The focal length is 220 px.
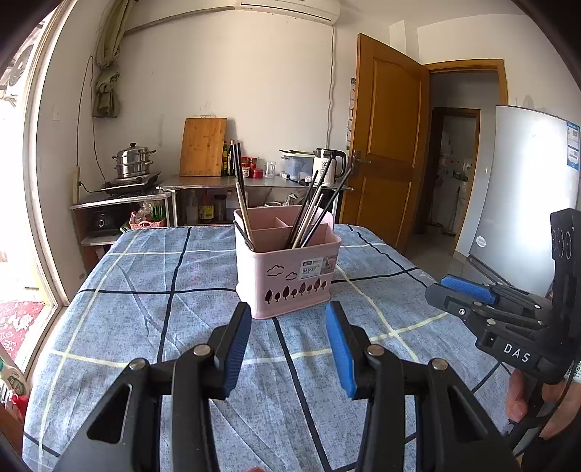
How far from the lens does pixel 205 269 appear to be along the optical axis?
409mm

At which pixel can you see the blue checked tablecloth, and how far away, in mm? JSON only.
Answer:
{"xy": [145, 309], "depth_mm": 292}

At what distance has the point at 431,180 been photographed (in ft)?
8.998

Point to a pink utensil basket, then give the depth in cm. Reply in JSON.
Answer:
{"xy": [287, 276], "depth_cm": 31.2}

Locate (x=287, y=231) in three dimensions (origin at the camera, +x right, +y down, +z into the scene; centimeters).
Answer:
(0.0, -2.7, 33.0)

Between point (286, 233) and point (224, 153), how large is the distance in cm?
137.6

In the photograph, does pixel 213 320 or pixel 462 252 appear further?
pixel 462 252

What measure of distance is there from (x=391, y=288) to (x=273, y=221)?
26.5 centimetres

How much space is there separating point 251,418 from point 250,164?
1.582 metres

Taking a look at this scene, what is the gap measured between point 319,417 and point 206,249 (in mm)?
414

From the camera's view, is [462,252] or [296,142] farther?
[462,252]

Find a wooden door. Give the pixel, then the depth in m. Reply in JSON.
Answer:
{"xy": [385, 145], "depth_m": 1.422}

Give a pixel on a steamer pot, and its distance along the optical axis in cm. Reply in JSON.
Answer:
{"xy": [133, 162], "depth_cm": 103.7}

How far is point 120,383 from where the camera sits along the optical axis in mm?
50

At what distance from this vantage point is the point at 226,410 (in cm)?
18.0

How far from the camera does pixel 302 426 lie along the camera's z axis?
0.564ft

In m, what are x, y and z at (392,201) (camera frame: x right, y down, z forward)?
(0.868, -0.395, 1.665)

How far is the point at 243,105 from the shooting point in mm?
1366

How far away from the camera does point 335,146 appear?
1.693m

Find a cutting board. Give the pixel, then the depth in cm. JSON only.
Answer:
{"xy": [203, 147], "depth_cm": 137.4}

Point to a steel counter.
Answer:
(254, 182)

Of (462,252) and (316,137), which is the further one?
(462,252)

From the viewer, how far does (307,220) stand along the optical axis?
0.980 ft
